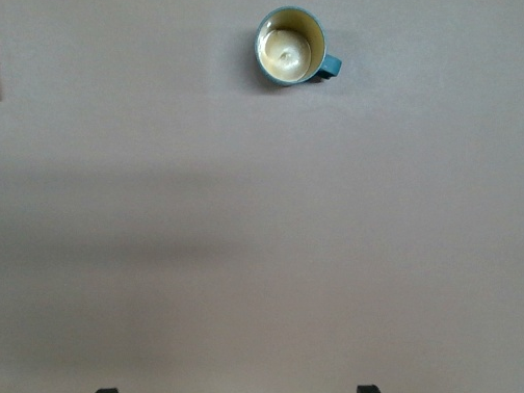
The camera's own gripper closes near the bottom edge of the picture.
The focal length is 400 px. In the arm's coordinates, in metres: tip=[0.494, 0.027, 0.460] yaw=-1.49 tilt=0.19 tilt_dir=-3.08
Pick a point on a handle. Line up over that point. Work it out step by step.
Handle: pixel (330, 68)
Going straight down, the gripper lands at: (257, 192)
Offset right in the image ~ 0.093 m
Offset up in the image ~ 0.165 m
Image right, in the arm's axes = (cos(yaw), sin(yaw)) = (cos(-1.49), sin(-1.49)) = (0.081, -0.997)
Image up, in the arm's axes = (-sin(yaw), cos(yaw)) = (0.997, 0.081)
Move = offset right * image right + offset up * image up = 0.093 * (0.081, -0.997) + 0.165 * (0.997, 0.081) = (0.172, -0.079) m
Goal = tip + move = (0.494, 0.027) + (0.172, -0.079) = (0.666, -0.052) m
Length of the move = sqrt(0.172**2 + (-0.079)**2) = 0.189 m
Lined up to begin with (within 0.02 m)? 0.189 >= 0.02, so no
